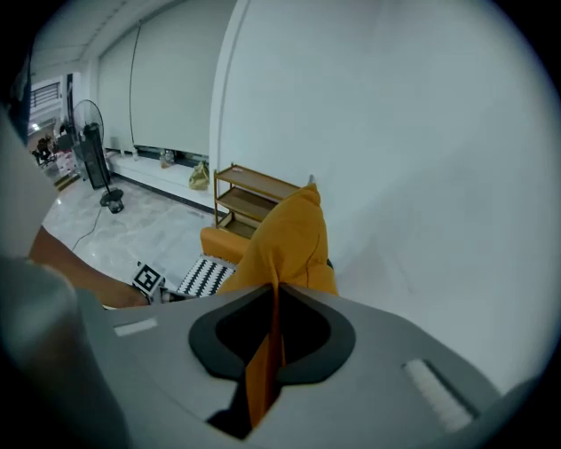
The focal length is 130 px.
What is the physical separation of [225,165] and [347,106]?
1051mm

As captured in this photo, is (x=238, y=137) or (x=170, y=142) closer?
(x=238, y=137)

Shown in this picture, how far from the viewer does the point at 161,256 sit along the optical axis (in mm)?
961

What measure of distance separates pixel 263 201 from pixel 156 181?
5.052 ft

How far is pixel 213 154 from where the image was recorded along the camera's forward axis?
1031 mm

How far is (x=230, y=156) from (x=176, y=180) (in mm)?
851

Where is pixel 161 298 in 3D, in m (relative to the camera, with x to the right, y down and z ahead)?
(-0.299, 0.190, 0.250)

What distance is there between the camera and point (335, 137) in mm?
792

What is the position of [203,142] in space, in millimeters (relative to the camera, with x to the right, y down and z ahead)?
(-782, -836, 1134)

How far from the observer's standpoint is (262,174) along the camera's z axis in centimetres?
107.5

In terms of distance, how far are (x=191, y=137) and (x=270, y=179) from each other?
3.338ft

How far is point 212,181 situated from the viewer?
1.208m

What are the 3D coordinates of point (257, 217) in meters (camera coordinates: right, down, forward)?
(-0.174, -0.051, 1.023)

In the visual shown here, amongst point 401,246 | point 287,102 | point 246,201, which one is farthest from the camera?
point 246,201

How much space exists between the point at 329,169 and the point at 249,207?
0.693m

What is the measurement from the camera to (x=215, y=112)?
2.636ft

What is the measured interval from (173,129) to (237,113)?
92.5 cm

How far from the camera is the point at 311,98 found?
66.7 cm

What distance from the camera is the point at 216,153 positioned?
3.342 ft

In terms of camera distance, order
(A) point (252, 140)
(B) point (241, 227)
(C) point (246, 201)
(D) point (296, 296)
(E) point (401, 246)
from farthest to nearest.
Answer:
(B) point (241, 227), (C) point (246, 201), (A) point (252, 140), (E) point (401, 246), (D) point (296, 296)

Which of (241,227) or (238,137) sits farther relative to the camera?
(241,227)

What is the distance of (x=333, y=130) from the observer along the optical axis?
0.768 metres

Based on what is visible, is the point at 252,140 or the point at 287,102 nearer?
the point at 287,102
